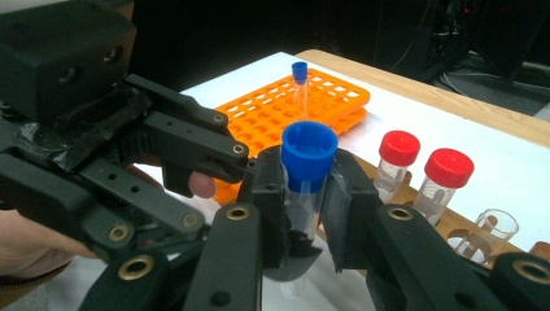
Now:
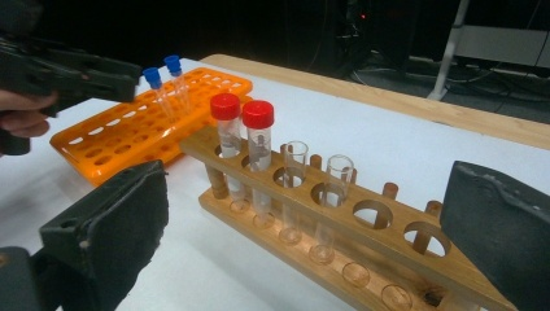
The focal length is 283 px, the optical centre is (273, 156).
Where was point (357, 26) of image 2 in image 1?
[458, 22]
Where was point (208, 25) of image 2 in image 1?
[294, 13]
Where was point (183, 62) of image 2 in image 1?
[281, 57]
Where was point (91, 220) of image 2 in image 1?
on the gripper
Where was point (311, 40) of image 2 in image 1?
[404, 36]
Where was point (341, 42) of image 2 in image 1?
[437, 40]
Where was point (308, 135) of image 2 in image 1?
hidden
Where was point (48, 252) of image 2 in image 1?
on the gripper
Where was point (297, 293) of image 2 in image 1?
out of view
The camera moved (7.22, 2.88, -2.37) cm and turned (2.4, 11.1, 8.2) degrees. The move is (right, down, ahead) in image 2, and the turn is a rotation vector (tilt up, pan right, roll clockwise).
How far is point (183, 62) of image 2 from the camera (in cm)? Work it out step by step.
Match in image 1: (281, 57)
Lens distortion: small
With the camera's turn undone = (281, 57) rotated by (-2.4, -11.1, -8.2) degrees = (213, 72)
Parallax in x = 213 - 183 = 30 px
Pixels from centre = 213 - 273 = -60 px
Depth = (focal length * move right - pixels from centre * move ahead) / parallax = (283 * 7.22 - (-60) * (-2.37)) / 30 = (2043.26 - 142.2) / 30 = 1901.06 / 30 = 63.4 cm
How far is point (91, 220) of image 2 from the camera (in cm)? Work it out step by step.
Match in image 1: it moves with the camera, so can't triangulate
Depth: about 5.6 cm
